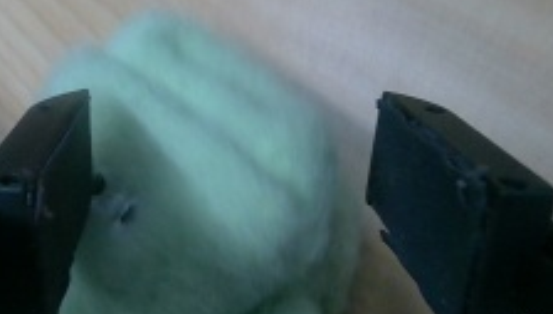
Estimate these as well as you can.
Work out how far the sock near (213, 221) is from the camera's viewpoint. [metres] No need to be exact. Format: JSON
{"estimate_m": 0.11}
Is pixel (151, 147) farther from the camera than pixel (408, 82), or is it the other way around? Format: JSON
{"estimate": "pixel (408, 82)"}
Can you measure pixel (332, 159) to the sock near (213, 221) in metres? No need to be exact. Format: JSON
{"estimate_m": 0.03}
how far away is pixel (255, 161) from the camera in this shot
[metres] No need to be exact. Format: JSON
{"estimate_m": 0.12}
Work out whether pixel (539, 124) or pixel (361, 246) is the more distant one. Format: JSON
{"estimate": "pixel (539, 124)"}
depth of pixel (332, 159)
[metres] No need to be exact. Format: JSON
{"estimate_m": 0.12}
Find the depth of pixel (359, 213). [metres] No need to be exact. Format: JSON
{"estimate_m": 0.12}
